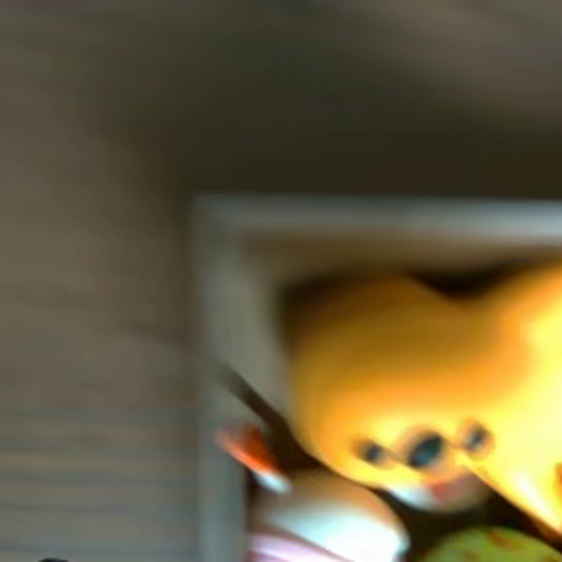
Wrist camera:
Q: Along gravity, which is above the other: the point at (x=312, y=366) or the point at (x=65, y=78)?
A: The point at (x=312, y=366) is higher.
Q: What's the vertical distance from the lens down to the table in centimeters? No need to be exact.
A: The camera is at 24 cm.
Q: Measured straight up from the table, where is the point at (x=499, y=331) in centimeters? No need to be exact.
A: It's 7 cm up.
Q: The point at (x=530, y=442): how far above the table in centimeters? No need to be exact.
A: It's 7 cm up.
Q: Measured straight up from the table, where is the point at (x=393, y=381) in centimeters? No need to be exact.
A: It's 7 cm up.
